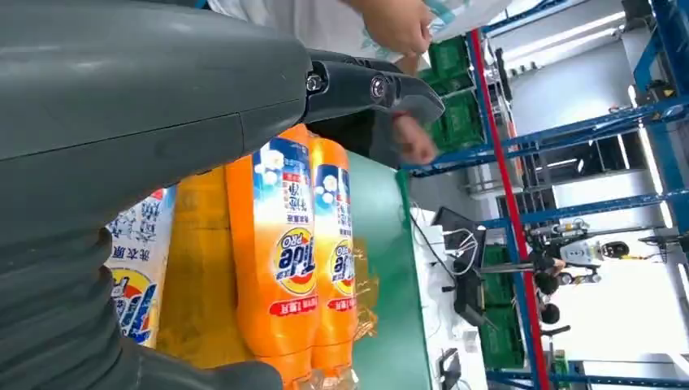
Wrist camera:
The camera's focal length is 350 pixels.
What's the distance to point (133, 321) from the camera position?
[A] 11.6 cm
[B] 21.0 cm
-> B
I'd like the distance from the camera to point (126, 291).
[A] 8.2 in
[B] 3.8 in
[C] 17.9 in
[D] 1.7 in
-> A
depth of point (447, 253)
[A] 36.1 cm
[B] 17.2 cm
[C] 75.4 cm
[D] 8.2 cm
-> C
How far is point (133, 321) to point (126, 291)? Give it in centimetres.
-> 1.9 cm
